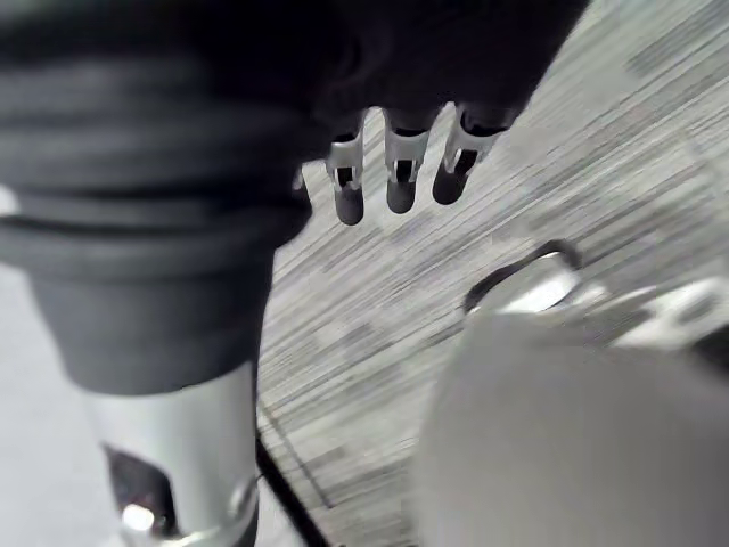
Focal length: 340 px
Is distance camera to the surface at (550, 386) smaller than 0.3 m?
yes

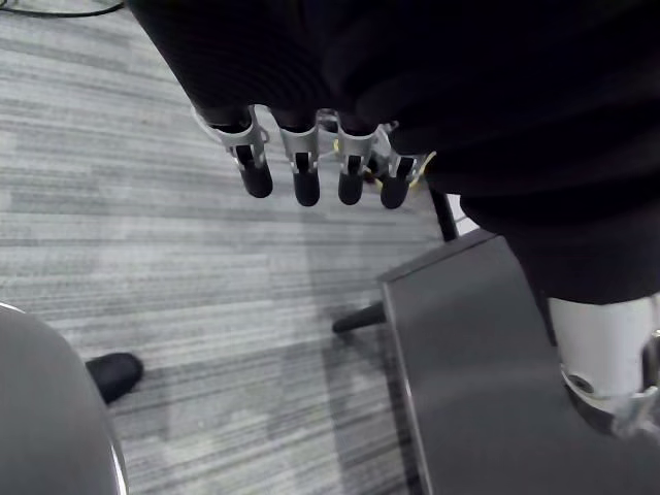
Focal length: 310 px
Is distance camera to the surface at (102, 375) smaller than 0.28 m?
no

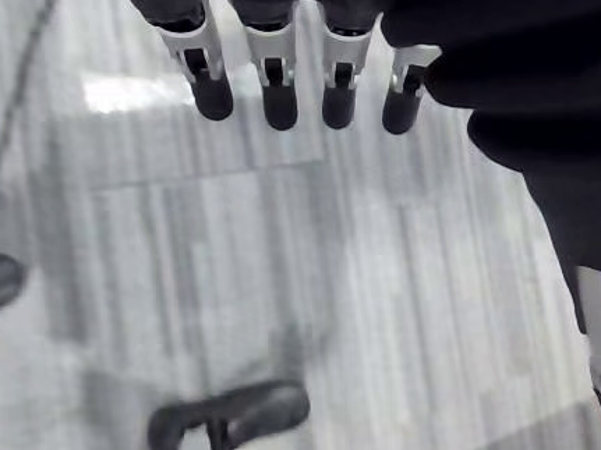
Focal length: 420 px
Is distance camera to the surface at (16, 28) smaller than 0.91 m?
yes

